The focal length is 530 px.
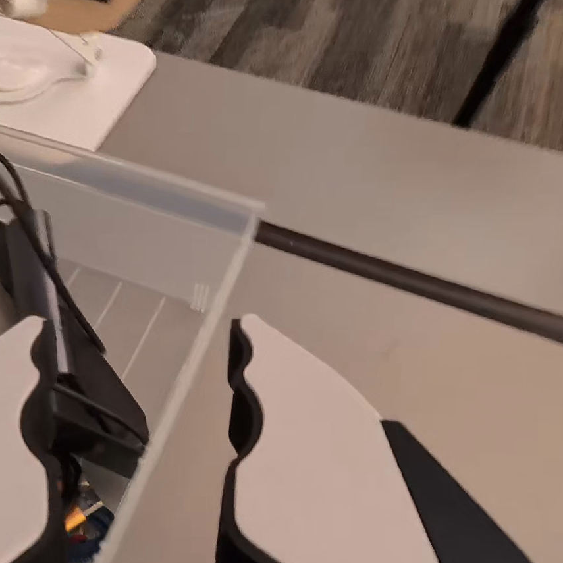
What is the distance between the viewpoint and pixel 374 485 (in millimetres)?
83

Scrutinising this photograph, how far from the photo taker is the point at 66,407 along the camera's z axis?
256 millimetres

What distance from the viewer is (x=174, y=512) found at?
0.288m

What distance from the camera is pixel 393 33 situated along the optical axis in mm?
1880

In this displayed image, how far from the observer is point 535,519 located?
32.9 centimetres

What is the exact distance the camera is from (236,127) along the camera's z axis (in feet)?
1.572

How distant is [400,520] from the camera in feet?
0.254

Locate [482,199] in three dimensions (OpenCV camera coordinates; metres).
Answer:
(0.141, -0.057, 0.469)

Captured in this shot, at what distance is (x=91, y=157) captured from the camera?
29.7cm

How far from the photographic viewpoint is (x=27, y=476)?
0.234 ft
